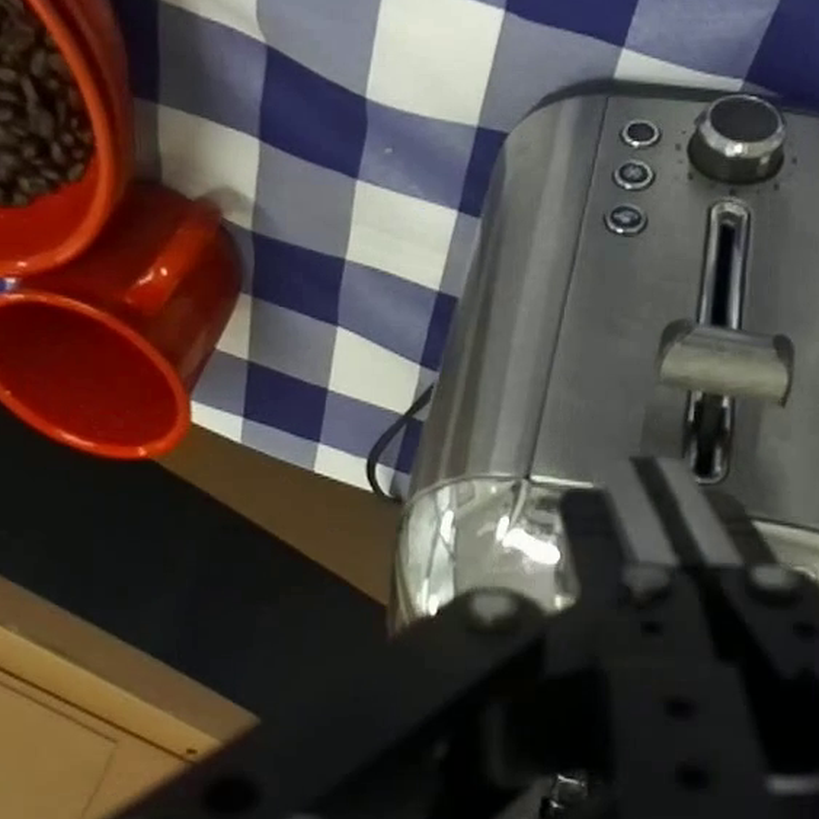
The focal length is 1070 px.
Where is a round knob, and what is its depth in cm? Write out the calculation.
Pixel: (736, 147)
Edge pixels: (690, 139), (783, 139)
Size in the image = 783 - 690 = 93 px
Physical size ~ 2.6 cm
Distance = focal length * physical size / size in the image = 1070 * 2.6 / 93 = 29.9 cm
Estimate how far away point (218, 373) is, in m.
0.526
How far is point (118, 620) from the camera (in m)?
0.828
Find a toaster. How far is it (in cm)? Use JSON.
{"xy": [710, 314], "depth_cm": 28.8}
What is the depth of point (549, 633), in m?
0.124
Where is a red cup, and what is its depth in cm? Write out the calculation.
Pixel: (96, 373)
Edge pixels: (20, 417), (237, 252)
Size in the image = sqrt((237 - 20)**2 + (417 - 252)**2) = 273 px
Physical size ~ 11.4 cm
Distance = focal length * physical size / size in the image = 1070 * 11.4 / 273 = 44.7 cm
